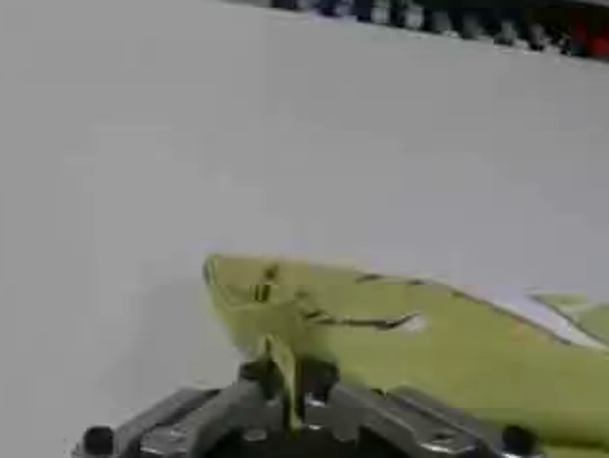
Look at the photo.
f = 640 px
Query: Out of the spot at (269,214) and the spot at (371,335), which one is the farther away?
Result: That would be the spot at (269,214).
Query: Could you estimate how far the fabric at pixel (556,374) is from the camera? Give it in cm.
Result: Depth: 24.8 cm.
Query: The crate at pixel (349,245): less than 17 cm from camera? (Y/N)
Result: There isn't a crate in this view.
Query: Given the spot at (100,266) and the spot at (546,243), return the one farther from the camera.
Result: The spot at (546,243) sits farther back.
